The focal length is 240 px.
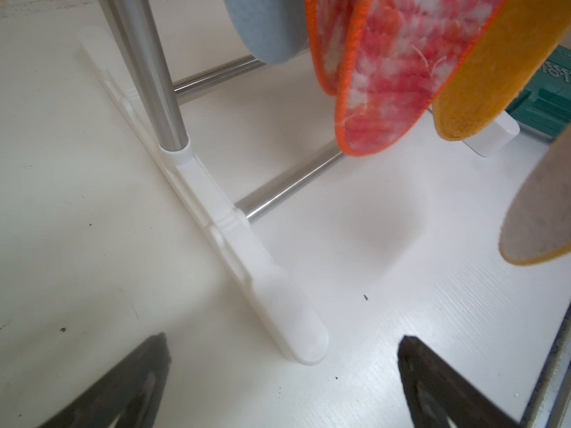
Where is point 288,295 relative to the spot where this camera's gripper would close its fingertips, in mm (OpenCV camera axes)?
(3, 7, 82)

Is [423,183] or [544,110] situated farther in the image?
[544,110]

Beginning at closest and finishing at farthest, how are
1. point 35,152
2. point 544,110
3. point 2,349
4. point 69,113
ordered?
point 2,349, point 35,152, point 69,113, point 544,110

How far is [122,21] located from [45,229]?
0.608ft

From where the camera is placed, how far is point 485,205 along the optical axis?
0.302 meters

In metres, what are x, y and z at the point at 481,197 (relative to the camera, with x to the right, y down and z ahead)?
(0.251, -0.020, 0.307)

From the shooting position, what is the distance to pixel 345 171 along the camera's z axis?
0.940 feet

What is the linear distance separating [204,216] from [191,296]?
6.5 cm

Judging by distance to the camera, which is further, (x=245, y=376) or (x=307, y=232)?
(x=307, y=232)

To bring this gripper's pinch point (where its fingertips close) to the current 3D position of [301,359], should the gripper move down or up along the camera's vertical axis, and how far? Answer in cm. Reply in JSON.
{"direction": "down", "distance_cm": 4.3}

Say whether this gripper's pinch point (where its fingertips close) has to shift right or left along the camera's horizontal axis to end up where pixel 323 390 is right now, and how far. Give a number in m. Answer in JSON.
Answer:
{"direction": "right", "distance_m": 0.031}

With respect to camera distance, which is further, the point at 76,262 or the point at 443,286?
the point at 443,286

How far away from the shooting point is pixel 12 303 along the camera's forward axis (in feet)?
0.592

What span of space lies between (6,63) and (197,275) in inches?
12.90

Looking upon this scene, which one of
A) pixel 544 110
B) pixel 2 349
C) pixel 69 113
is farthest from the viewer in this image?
pixel 544 110

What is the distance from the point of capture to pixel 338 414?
0.187 metres

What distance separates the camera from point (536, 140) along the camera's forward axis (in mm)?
377

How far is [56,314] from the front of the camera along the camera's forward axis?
0.599 ft

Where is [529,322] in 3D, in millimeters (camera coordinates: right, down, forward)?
(250, 104, 247)

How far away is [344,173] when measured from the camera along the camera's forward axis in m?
0.286

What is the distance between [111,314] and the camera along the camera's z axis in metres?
0.188

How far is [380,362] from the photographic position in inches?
8.16

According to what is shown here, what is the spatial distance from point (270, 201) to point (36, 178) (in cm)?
22.0

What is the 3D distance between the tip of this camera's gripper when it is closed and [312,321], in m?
0.083

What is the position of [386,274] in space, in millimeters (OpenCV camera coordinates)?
(102, 57, 242)

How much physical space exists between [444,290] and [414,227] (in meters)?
0.067
